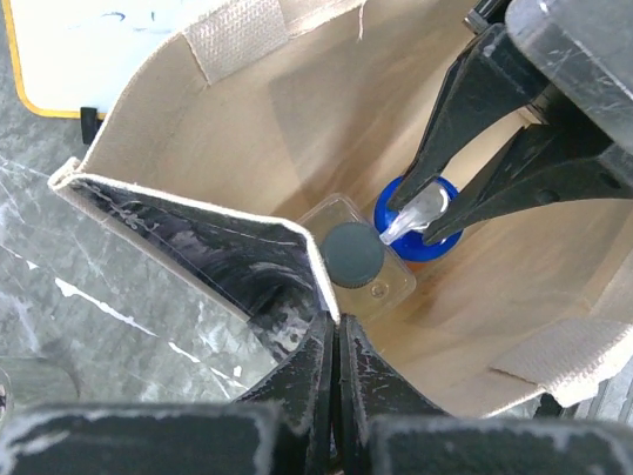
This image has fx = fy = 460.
Operator: How far from the tips of my gripper is the grey cap at (352, 251)? Answer in inches. Format: JSON
Robot: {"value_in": 4.0}
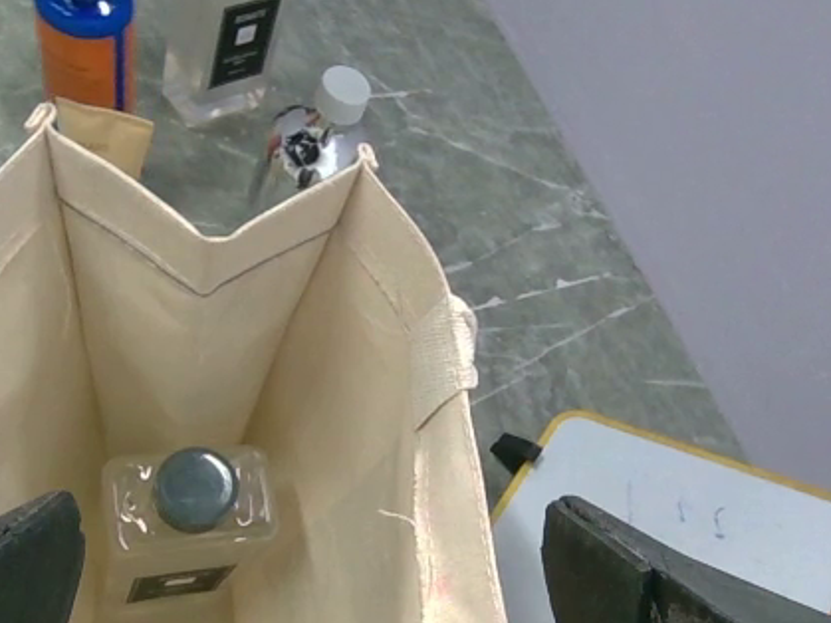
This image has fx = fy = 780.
Operator: How far from the tips of my gripper is the bottle at (86, 34)? Answer in inches. Format: JSON
Robot: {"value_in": 15.5}
